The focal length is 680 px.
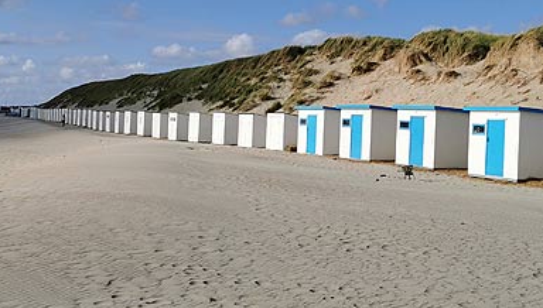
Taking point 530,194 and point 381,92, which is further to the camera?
point 381,92

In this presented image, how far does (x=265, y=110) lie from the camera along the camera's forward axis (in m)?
57.5

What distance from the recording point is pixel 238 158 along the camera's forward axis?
81.5 feet

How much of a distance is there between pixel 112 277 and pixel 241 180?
10029 millimetres

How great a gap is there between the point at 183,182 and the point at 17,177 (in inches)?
191

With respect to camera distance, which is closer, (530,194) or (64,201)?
(64,201)

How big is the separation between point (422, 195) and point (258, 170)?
5434mm

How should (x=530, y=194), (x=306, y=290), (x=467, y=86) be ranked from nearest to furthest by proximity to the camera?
(x=306, y=290), (x=530, y=194), (x=467, y=86)

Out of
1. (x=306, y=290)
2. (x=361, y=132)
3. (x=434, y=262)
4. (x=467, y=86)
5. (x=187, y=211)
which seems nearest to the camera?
(x=306, y=290)

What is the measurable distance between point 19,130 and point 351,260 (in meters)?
53.1

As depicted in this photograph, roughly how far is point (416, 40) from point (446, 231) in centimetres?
4698

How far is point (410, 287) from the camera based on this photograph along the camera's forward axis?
7.45 metres

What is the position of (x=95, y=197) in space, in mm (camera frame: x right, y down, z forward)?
(-3219, 798, 12321)

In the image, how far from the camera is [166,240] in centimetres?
905

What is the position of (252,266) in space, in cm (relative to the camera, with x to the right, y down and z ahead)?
(-23, 129, 799)

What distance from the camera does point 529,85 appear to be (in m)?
41.6

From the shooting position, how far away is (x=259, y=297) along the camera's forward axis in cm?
672

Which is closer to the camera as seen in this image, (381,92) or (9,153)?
(9,153)

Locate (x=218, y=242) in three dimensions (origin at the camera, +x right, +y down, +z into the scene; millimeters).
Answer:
(-715, 1179, 9204)

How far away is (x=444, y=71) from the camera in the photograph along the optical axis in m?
48.9

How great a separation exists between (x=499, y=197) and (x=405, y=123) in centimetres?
856

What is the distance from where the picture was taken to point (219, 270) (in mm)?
7713

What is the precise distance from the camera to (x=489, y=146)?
2247cm
